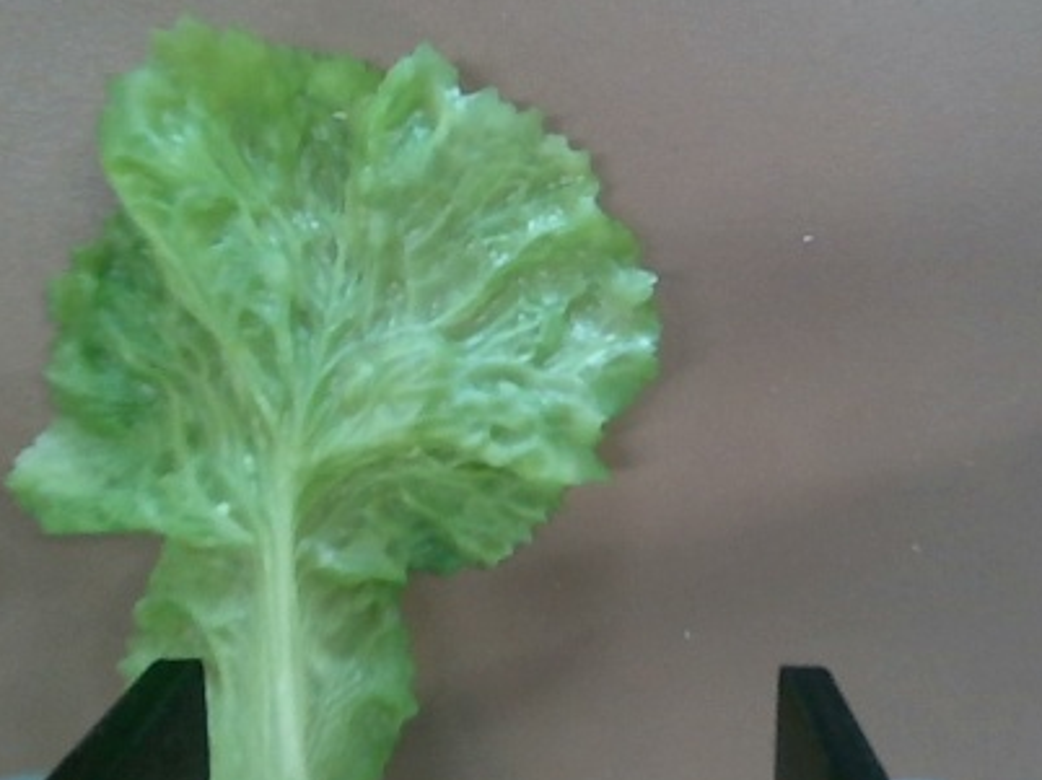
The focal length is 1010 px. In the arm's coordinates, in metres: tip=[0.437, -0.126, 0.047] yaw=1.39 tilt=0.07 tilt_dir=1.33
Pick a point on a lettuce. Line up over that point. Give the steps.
Lettuce: pixel (330, 377)
Where the gripper would land: (496, 575)
Gap right in the picture ≈ -0.030 m
Gap up in the picture ≈ 0.047 m
Picture right, in the arm's axes = (cos(yaw), sin(yaw)) = (cos(1.39), sin(1.39)) = (0.180, 0.984)
Picture up, in the arm's axes = (-sin(yaw), cos(yaw)) = (-0.984, 0.180)
Move = gap right · picture right + gap up · picture up = -0.030 · (0.180, 0.984) + 0.047 · (-0.984, 0.180) = (-0.052, -0.021) m
Goal = tip + move = (0.437, -0.126) + (-0.052, -0.021) = (0.385, -0.147) m
Length of the move = √((-0.052)² + (-0.021)²) = 0.056 m
Lined up before moving (within 0.02 m)? 0.056 ≥ 0.02, so no
